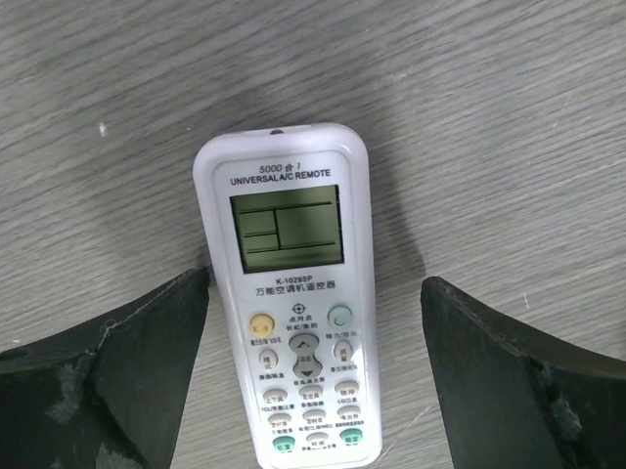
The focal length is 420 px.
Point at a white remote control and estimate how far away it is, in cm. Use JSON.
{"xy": [283, 188], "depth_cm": 12.1}
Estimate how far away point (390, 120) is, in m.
0.136
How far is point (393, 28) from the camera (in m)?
0.125
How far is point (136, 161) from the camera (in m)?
0.137
